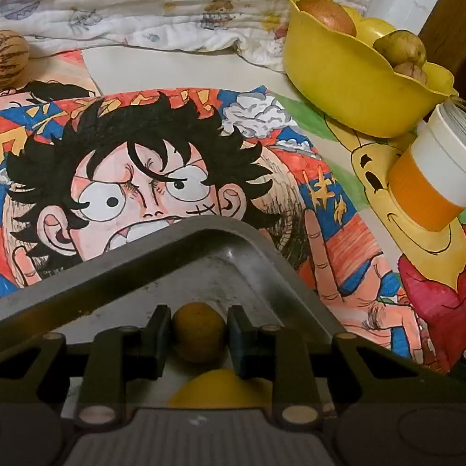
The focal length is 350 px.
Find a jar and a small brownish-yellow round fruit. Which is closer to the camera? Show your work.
Jar: pixel (452, 160), depth ~ 21.4 cm
Small brownish-yellow round fruit: pixel (199, 329), depth ~ 14.4 cm
Comparison: 14.4 < 21.4
Closer to the camera: small brownish-yellow round fruit
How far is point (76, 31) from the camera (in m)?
0.280
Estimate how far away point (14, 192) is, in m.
0.192
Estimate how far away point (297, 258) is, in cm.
21.5
